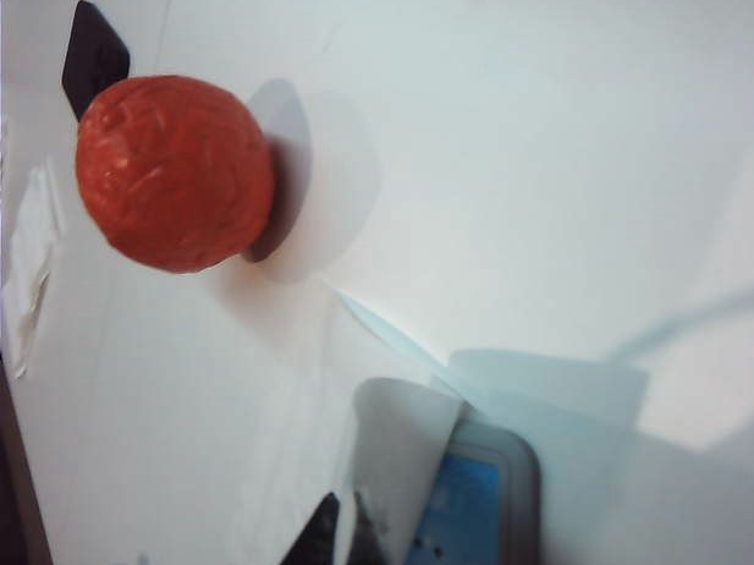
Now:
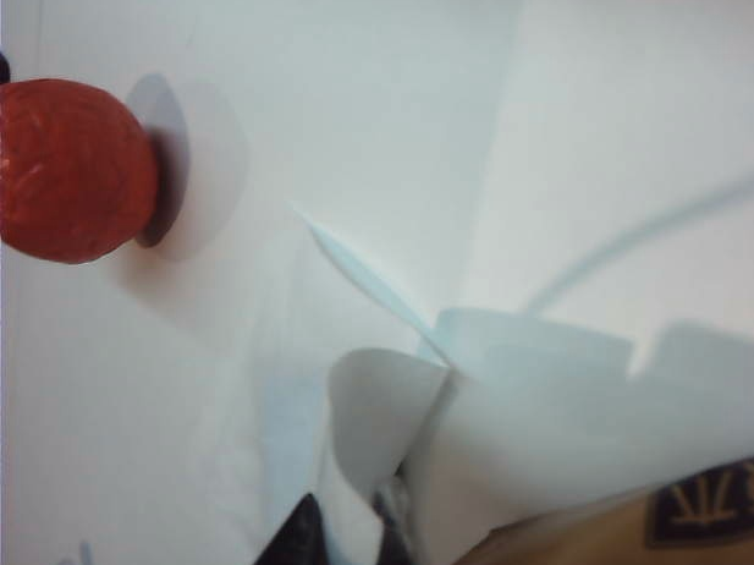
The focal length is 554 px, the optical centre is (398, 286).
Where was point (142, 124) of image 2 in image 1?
[263, 132]
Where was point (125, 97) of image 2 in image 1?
[248, 101]
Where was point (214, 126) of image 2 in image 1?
[342, 142]
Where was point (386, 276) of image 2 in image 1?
[542, 344]
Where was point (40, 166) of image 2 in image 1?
[159, 170]
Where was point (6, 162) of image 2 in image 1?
[124, 162]
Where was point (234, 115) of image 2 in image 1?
[367, 132]
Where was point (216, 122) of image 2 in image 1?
[346, 138]
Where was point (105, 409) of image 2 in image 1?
[185, 422]
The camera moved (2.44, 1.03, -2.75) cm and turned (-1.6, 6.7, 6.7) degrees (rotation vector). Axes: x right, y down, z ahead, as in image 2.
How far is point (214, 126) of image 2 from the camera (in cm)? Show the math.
Match in image 1: (342, 142)
Lens distortion: small
With the camera's turn undone = (342, 142) rotated by (1.6, -6.7, -6.7) degrees = (257, 134)
Disparity in x = 257 − 214 = 43 px
Pixels from centre = 257 − 398 = -141 px
Depth = (focal length × move right − pixels from centre × move ahead) / disparity = (554 × 2.44 − (-141) × (-2.75)) / 43 = (1351.76 − 387.75) / 43 = 964.01 / 43 = 22.4 cm
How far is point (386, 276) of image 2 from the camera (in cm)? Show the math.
Match in image 1: (542, 344)
Lens distortion: small
With the camera's turn undone = (542, 344) rotated by (1.6, -6.7, -6.7) degrees = (479, 314)
Disparity in x = 479 − 386 = 93 px
Pixels from centre = 479 − 398 = 81 px
Depth = (focal length × move right − pixels from centre × move ahead) / disparity = (554 × 2.44 − 81 × (-2.75)) / 93 = (1351.76 − (-222.75)) / 93 = 1574.51 / 93 = 16.9 cm
